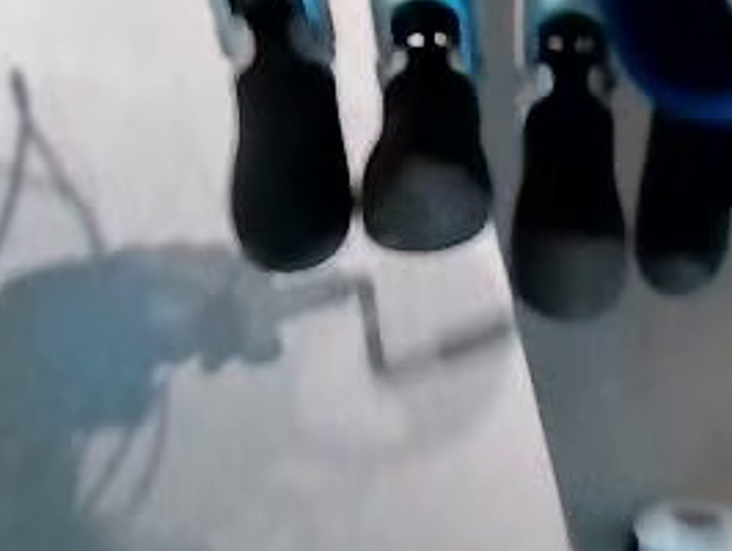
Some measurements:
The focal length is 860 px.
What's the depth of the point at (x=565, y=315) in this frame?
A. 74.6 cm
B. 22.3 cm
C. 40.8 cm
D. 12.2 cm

D. 12.2 cm

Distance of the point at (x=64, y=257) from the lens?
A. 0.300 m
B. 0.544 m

B. 0.544 m

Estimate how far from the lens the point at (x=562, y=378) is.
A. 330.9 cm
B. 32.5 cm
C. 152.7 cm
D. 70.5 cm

D. 70.5 cm

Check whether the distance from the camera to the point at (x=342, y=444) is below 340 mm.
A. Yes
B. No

B. No

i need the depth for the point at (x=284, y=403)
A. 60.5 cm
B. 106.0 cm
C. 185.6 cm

A. 60.5 cm

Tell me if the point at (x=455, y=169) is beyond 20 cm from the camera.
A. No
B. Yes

A. No

